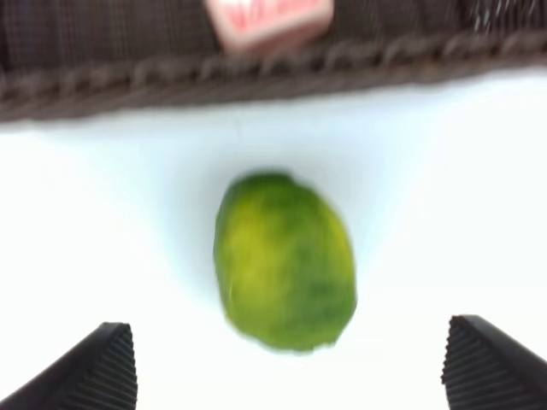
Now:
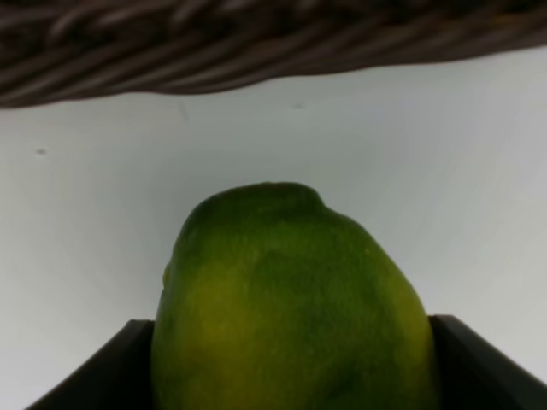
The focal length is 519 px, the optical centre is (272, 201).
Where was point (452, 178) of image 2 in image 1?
[426, 171]
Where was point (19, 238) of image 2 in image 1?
[133, 203]
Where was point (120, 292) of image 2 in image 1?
[198, 242]
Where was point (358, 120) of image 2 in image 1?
[361, 130]
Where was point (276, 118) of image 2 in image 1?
[305, 127]
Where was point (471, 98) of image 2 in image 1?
[438, 117]
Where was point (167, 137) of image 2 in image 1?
[233, 138]
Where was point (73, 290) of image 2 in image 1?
[168, 240]
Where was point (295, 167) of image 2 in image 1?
[317, 161]
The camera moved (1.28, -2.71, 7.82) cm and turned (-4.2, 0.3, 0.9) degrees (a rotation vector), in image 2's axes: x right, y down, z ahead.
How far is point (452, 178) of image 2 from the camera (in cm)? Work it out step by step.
In image 1: (426, 171)
Lens distortion: small
With the camera's turn undone = (426, 171) rotated by (4.2, -0.3, -0.9) degrees = (423, 130)
Shift in y = 130 - 178 = -48 px
Pixels from centre = 130 - 201 = -71 px
Depth = (focal length * move down - pixels from centre * move ahead) / shift = (519 * (-2.71) - (-71) * 7.82) / (-48) = (-1406.49 - (-555.22)) / (-48) = -851.27 / (-48) = 17.7 cm
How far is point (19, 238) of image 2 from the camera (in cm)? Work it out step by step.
In image 1: (133, 203)
Lens distortion: small
With the camera's turn undone = (133, 203) rotated by (4.2, -0.3, -0.9) degrees = (130, 167)
Shift in x = 130 - 19 = 111 px
Pixels from centre = 130 - 272 = -142 px
Depth = (focal length * move right - pixels from centre * move ahead) / shift = (519 * 1.28 - (-142) * 7.82) / 111 = (664.32 - (-1110.44)) / 111 = 1774.76 / 111 = 16.0 cm
